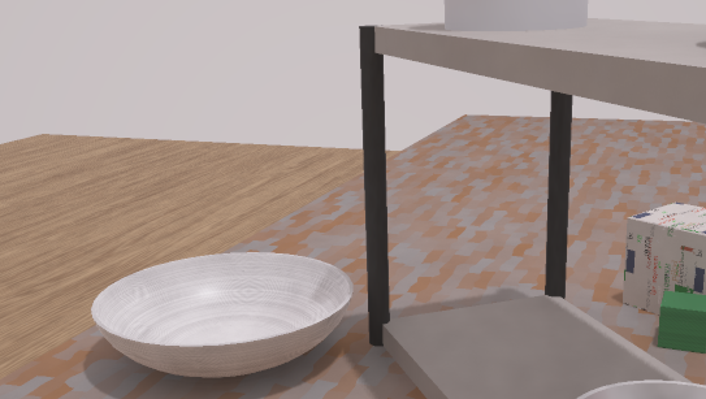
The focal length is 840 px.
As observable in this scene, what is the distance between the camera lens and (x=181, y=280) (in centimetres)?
70.3

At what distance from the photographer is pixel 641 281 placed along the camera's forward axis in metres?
0.682

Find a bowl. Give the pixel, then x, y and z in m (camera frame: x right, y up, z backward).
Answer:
(222, 312), at (-0.108, -0.094, -0.694)

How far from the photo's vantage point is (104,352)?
0.644 metres

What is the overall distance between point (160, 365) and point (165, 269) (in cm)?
15.3

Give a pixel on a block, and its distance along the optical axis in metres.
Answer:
[684,321], 0.603 metres

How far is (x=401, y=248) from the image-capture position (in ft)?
2.850

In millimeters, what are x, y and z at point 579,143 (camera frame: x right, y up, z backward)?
(375, 92, -1381)

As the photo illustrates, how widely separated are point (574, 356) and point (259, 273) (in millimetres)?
279

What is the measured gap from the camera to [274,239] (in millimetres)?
916

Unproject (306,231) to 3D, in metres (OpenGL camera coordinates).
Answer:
(-0.053, -0.037, -0.941)

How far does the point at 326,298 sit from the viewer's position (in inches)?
26.28

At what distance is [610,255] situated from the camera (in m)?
0.825

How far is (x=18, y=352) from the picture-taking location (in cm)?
242.3
